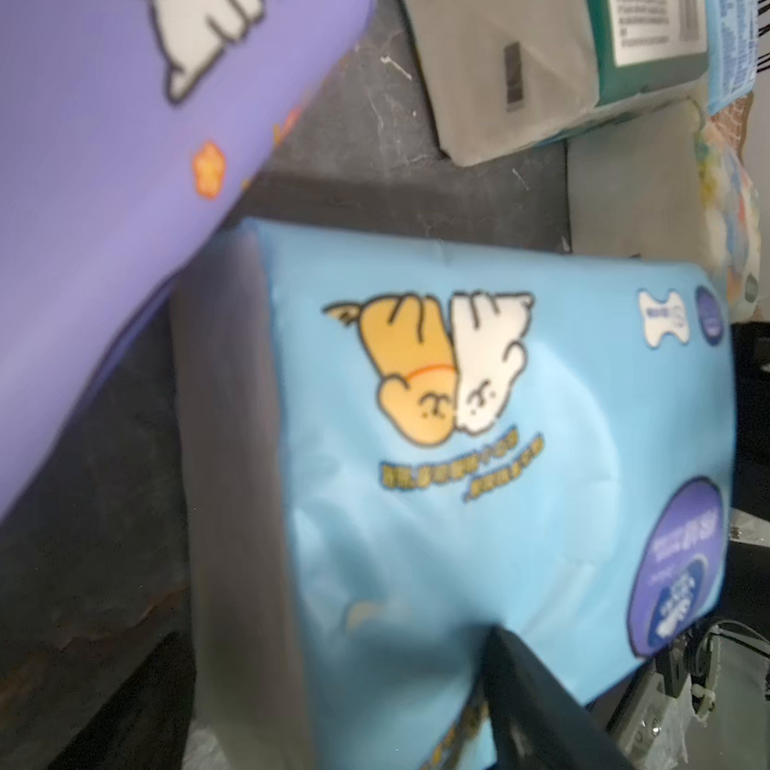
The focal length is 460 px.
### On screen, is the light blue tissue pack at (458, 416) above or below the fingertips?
above

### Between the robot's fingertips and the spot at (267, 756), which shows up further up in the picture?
the robot's fingertips

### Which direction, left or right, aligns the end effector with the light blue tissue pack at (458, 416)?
right

